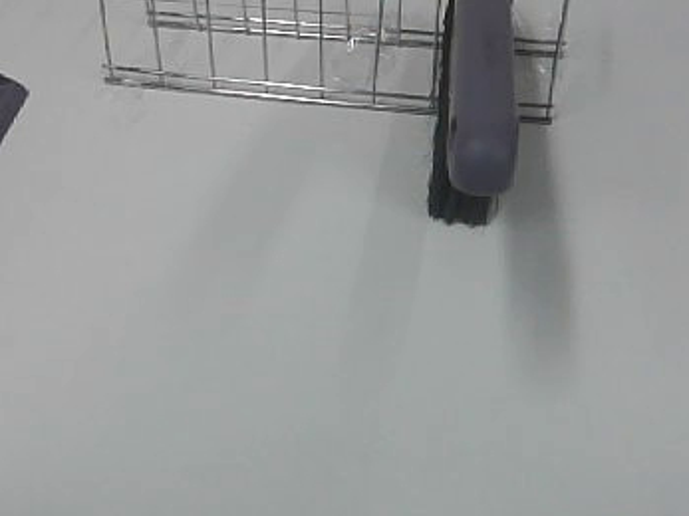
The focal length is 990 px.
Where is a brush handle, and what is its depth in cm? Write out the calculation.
Pixel: (481, 104)
Opposite edges: (451, 56), (513, 56)
Span in pixels = 513 - 451 = 62 px
Actual span ≈ 2.7 cm
Distance = focal length × actual span / span in pixels = 990 × 2.7 / 62 = 43.1 cm
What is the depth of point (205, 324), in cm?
51.1
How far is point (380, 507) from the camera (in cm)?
43.2
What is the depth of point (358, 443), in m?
0.456
